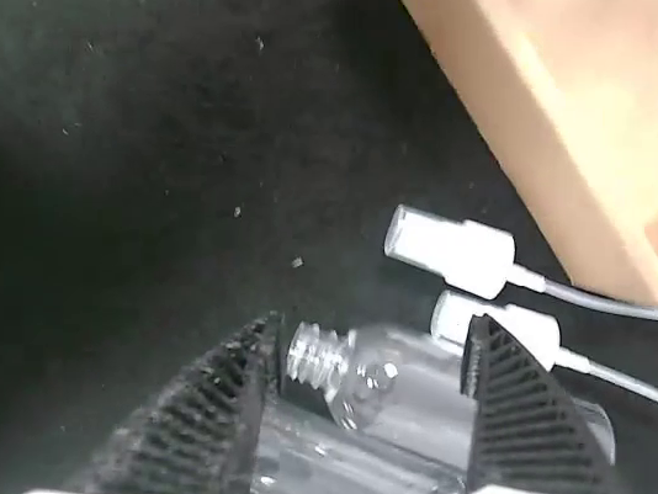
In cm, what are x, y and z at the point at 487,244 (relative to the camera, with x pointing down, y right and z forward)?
(-0.1, 5.5, 19.3)

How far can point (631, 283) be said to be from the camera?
0.164 m

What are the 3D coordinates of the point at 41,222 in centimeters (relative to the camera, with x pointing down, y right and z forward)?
(-0.8, -9.9, 19.4)

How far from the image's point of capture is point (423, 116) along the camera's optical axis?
205mm

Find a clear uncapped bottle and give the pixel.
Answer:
[357, 383]

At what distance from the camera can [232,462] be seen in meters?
0.094

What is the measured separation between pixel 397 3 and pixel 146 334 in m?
0.147

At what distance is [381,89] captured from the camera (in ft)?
0.667

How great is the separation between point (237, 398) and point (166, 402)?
0.043ft

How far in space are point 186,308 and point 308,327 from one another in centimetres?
4.4

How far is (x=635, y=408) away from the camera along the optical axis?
22.2 centimetres

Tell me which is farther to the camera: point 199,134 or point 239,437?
point 199,134

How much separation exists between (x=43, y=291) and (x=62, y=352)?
0.89 inches

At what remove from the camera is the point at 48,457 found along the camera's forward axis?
19.9 cm

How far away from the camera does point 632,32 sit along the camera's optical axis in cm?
20.2

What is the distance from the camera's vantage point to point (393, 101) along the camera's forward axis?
0.670 feet

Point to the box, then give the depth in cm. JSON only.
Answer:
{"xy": [585, 107], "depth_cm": 20.3}
